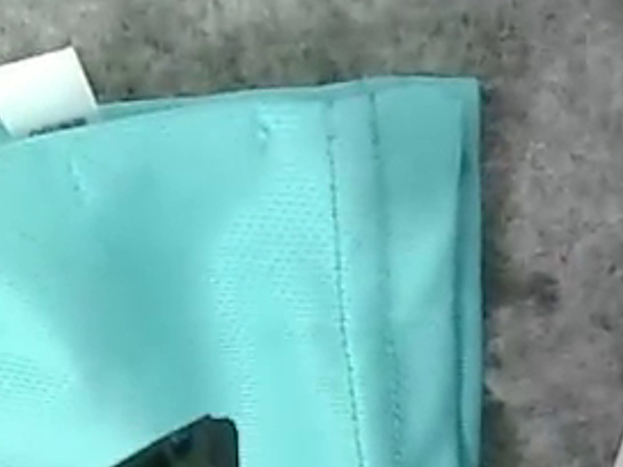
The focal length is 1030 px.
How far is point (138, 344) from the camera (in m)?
0.186
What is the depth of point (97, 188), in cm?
17.0
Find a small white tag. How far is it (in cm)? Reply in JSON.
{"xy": [42, 90], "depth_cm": 16.4}
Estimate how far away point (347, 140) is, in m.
0.163
